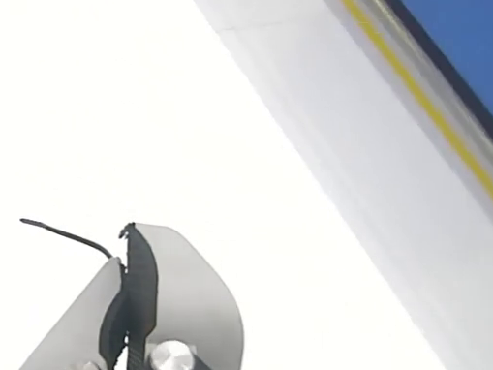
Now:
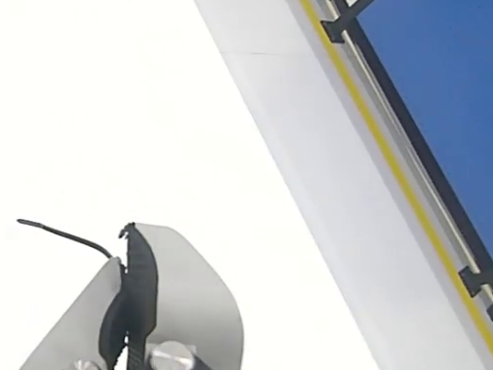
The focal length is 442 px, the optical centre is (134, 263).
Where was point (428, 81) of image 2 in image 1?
[465, 21]
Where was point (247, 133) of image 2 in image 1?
[249, 101]
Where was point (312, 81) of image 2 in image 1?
[335, 43]
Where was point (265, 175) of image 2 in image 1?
[274, 142]
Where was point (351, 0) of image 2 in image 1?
out of view
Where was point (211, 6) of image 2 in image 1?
out of view
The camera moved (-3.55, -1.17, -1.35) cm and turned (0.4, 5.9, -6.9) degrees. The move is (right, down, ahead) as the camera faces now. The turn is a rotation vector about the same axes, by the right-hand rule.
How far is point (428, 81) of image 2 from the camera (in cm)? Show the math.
Same point in image 1: (465, 21)
Lens distortion: small
Corrected for the turn = (465, 21) rotated by (-0.4, -5.9, 6.9) degrees = (422, 77)
Shift in x = 422 − 428 = -6 px, too small to triangulate
Estimated depth ≈ 193.1 cm
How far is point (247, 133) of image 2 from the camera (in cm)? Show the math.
Same point in image 1: (249, 101)
Lens distortion: small
Corrected for the turn = (249, 101) rotated by (-0.4, -5.9, 6.9) degrees = (219, 120)
Shift in x = 219 − 247 = -28 px
Pixels from centre = 219 − 134 = 85 px
Depth = (focal length × move right − pixels from centre × move ahead) / shift = (442 × (-3.55) − 85 × (-1.35)) / (-28) = (-1569.1 − (-114.75)) / (-28) = -1454.35 / (-28) = 51.9 cm
